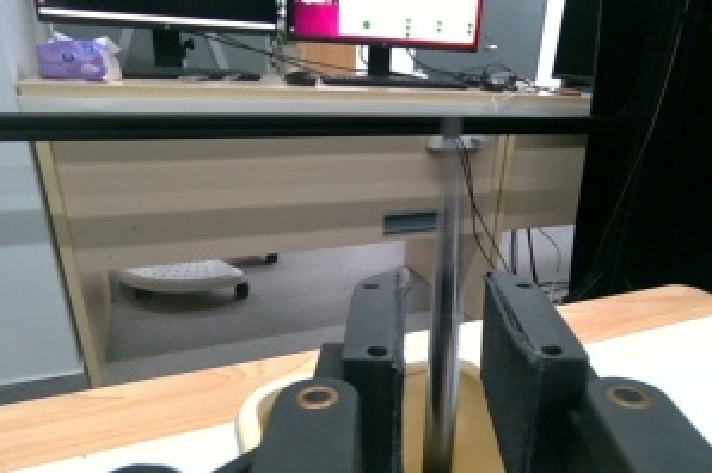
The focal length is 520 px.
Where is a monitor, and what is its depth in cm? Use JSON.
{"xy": [383, 25], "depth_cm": 160.6}
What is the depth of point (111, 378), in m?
1.417
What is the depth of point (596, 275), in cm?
146.0
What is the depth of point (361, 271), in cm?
218.9
